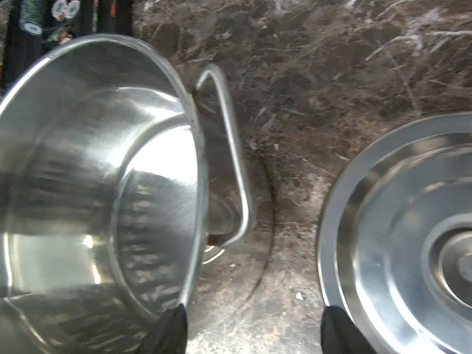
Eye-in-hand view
> Quick one: lateral offset from the jaws to the pot handle at (x=213, y=72)?
2.3 centimetres left
> In gripper-forward terms, how far away is the pot handle at (x=213, y=72) from the tips?
9.6 centimetres
> Per the end effector's camera, does it need to go up or down to point at the pot handle at (x=213, y=72)?
up
